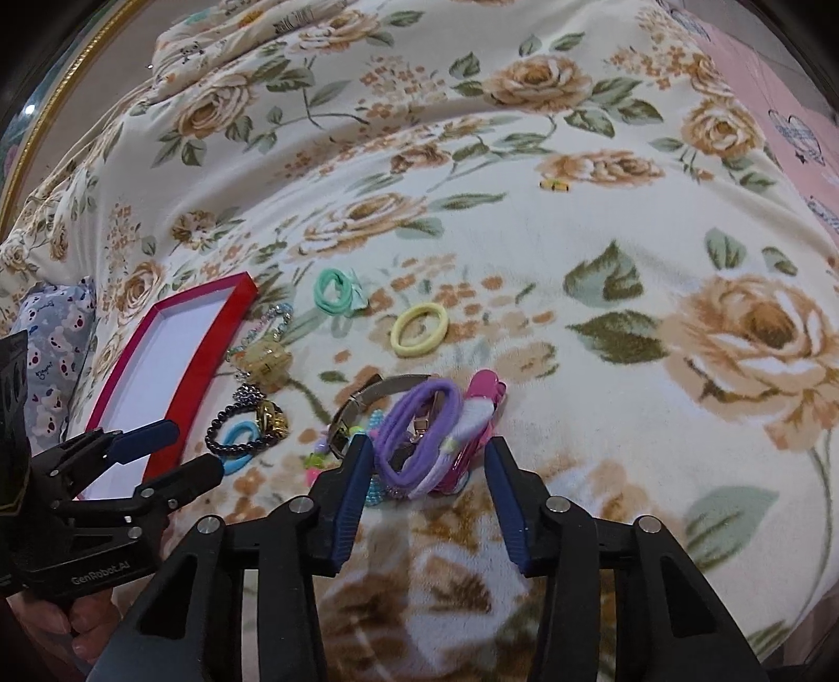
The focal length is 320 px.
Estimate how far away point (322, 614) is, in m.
0.096
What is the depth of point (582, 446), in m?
0.119
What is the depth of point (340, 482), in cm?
8.9
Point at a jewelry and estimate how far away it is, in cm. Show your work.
Location: (406, 351)
Endpoints: (390, 340), (448, 319)
Size in the image = √((448 − 390)² + (340 − 319)²) = 62 px
Real size ≈ 3.8 cm
Depth = focal length × real size / size in the image = 320 × 3.8 / 62 = 19.6 cm
